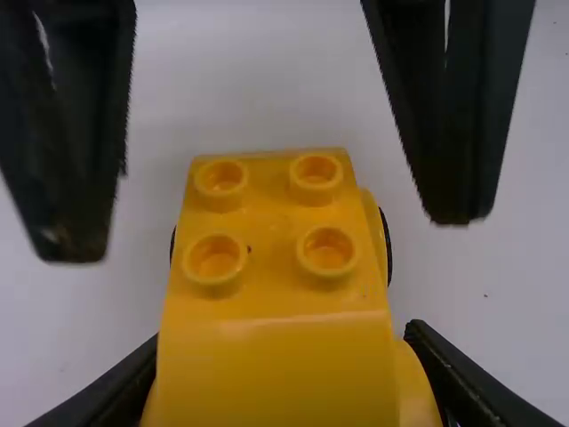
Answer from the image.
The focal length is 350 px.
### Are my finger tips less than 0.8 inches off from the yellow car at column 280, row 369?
No

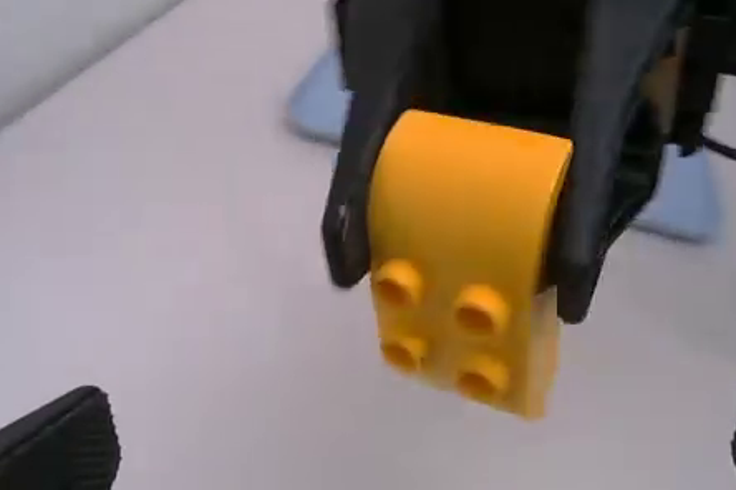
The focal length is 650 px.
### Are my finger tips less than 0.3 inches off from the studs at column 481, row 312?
No

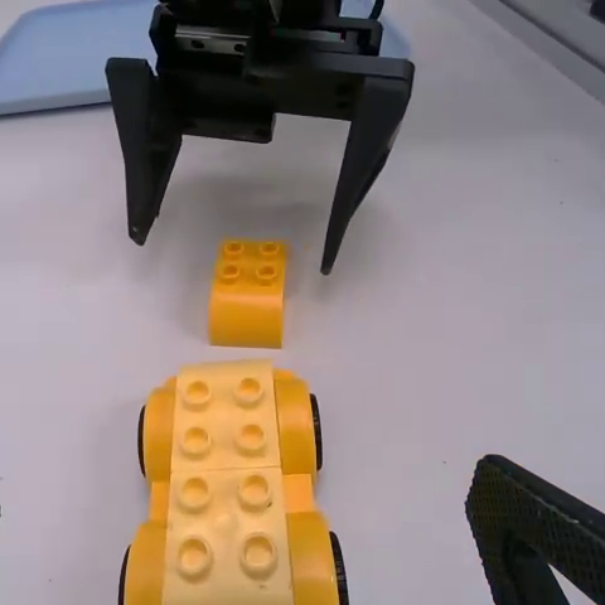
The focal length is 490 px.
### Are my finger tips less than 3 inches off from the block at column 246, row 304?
No

